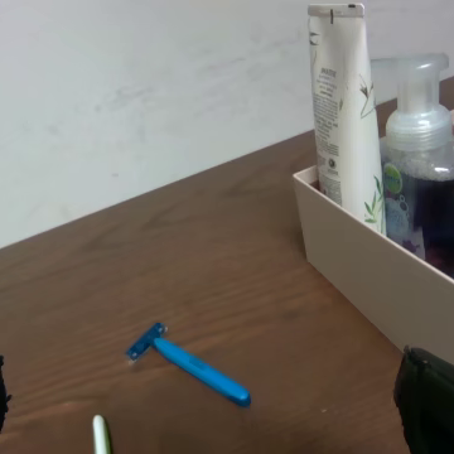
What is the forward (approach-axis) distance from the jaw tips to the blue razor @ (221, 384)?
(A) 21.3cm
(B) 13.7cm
B

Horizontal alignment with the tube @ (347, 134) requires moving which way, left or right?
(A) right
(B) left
A

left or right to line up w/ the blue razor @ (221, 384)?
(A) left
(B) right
B

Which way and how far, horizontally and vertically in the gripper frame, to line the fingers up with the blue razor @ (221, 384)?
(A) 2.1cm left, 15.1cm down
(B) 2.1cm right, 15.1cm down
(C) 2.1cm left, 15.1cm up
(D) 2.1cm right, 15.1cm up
B

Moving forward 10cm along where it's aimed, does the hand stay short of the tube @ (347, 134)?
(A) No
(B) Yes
B

